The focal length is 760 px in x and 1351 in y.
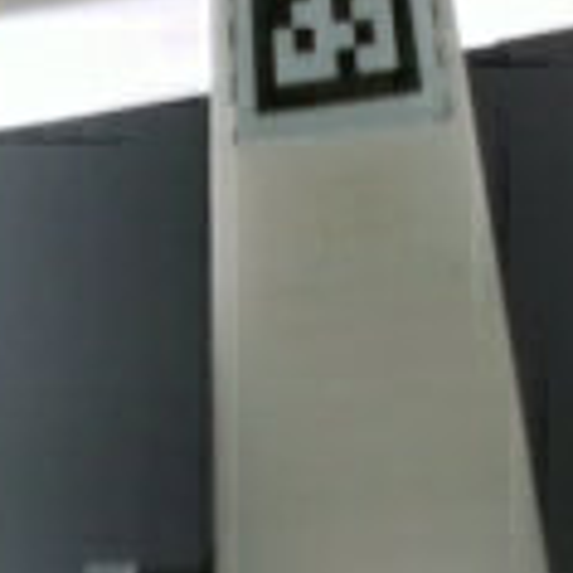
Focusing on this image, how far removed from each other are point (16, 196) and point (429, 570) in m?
0.219

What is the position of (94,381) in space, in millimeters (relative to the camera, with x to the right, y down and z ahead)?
(-75, 21, 305)

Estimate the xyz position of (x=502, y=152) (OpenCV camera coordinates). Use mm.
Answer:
(74, -26, 257)

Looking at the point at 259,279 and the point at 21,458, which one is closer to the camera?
the point at 259,279

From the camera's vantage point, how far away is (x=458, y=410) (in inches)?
3.14

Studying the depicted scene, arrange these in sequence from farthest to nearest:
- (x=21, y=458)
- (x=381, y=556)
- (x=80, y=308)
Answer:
(x=21, y=458) > (x=80, y=308) > (x=381, y=556)

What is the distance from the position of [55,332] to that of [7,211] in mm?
36

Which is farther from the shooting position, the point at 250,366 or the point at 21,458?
the point at 21,458

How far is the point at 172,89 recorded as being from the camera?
0.203 m

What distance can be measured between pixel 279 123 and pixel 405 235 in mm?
17

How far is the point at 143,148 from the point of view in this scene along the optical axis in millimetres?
255

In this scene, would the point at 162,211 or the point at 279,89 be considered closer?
the point at 279,89

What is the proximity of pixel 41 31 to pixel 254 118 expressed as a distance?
4.80 inches

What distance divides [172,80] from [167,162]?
5.9 centimetres

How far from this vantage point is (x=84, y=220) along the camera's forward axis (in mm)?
269

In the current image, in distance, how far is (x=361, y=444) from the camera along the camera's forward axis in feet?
0.259

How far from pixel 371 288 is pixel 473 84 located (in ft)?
0.570

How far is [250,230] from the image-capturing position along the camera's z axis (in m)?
0.086

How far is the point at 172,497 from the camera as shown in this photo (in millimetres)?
340

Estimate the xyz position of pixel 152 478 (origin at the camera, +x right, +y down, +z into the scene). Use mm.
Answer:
(-57, 46, 333)

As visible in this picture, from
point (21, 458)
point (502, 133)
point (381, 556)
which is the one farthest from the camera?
point (21, 458)

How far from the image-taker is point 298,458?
0.258 feet

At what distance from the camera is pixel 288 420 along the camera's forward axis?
0.262 feet
